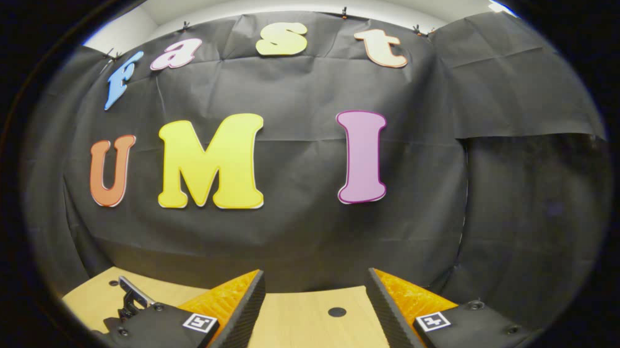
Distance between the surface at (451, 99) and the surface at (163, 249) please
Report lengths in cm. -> approximately 136.5 cm
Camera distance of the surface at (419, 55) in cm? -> approximately 67.7 cm
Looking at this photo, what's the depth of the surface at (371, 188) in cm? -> approximately 61.4 cm
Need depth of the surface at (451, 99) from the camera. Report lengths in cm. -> approximately 66.0 cm
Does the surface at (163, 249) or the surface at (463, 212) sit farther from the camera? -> the surface at (463, 212)
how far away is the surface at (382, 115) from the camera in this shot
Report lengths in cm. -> approximately 63.5 cm
